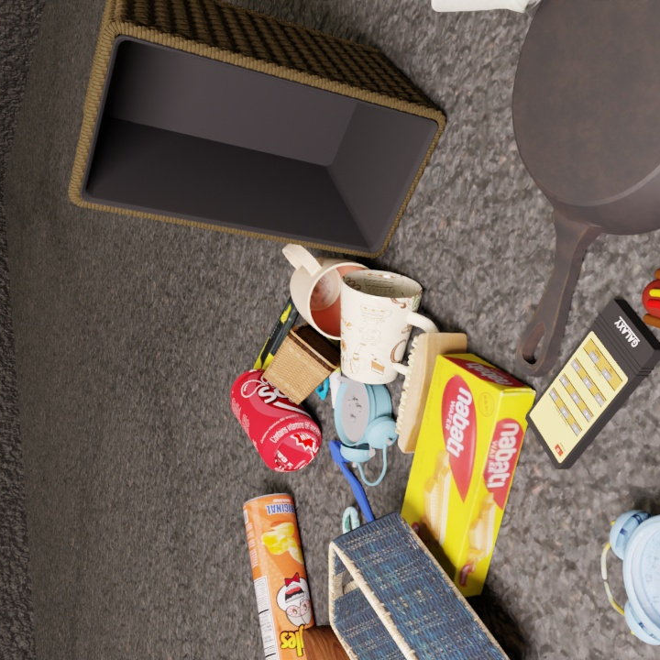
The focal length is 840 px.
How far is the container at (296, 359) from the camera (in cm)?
90.8
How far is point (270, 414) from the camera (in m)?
0.994
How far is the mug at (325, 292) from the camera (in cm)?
91.4
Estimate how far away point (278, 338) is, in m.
1.082
